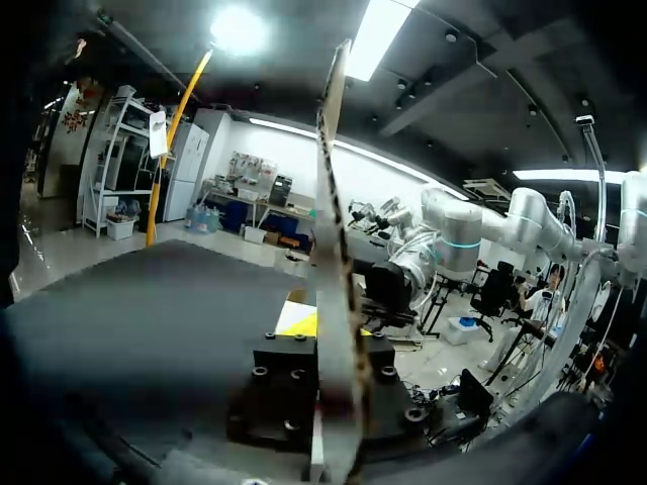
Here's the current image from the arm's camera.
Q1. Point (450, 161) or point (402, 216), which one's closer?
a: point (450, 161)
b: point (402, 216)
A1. b

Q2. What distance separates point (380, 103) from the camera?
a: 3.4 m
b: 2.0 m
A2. a

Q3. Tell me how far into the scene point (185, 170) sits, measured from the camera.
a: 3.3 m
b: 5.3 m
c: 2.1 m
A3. a

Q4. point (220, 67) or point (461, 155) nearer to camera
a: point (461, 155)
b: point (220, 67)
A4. b

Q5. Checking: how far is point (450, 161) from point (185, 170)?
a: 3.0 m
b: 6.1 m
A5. b

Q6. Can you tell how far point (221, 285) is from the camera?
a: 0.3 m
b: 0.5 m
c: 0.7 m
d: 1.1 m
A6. b

